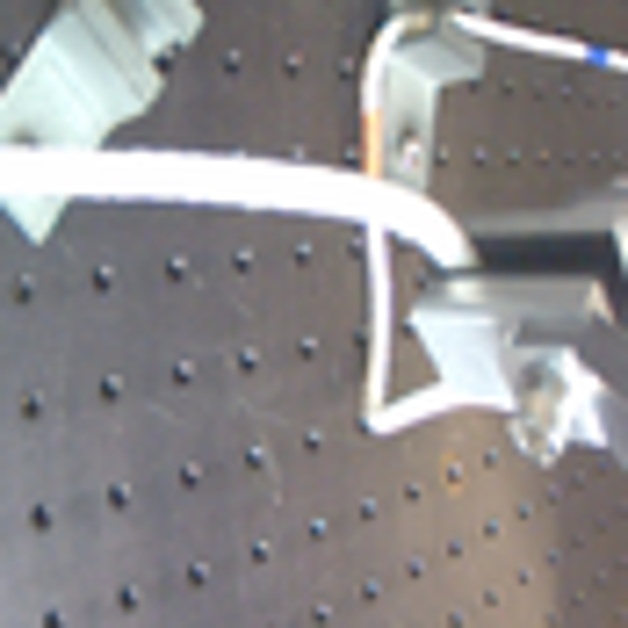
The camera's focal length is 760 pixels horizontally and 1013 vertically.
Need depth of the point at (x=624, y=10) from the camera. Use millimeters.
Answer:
397
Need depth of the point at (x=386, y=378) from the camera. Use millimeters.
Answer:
281
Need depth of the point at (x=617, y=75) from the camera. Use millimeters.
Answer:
390
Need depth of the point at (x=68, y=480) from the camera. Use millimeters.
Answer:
205
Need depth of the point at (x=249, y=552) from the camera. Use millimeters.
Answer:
243
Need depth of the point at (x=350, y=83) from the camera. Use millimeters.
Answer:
268
